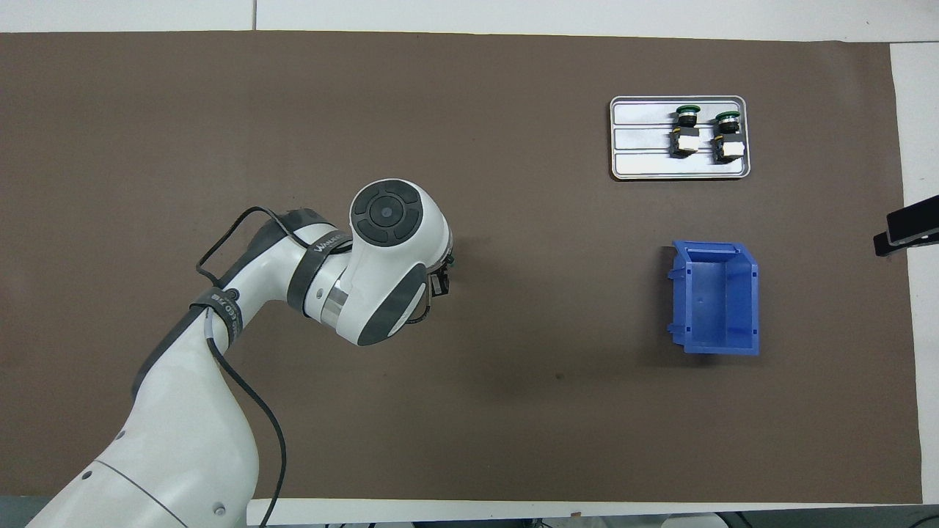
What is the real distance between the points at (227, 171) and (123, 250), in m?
0.218
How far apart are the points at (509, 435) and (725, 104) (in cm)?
68.1
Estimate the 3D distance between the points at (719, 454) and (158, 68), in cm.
115.8
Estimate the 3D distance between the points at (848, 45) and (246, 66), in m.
1.060
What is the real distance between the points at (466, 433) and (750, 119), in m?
0.725
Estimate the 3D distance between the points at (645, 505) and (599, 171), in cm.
56.0
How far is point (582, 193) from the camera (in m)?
0.867
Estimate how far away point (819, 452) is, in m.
0.827
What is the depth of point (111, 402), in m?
0.823
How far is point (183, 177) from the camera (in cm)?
85.9
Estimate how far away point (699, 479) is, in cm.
81.9
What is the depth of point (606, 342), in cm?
84.4
